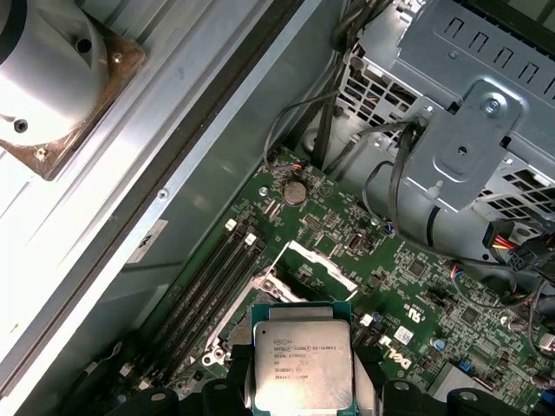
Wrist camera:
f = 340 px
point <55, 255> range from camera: 32.0 cm
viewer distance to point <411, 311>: 29.0 cm
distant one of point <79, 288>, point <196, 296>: point <196, 296>
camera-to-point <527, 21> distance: 23.3 cm
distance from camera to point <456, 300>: 28.9 cm
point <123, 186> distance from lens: 32.2 cm
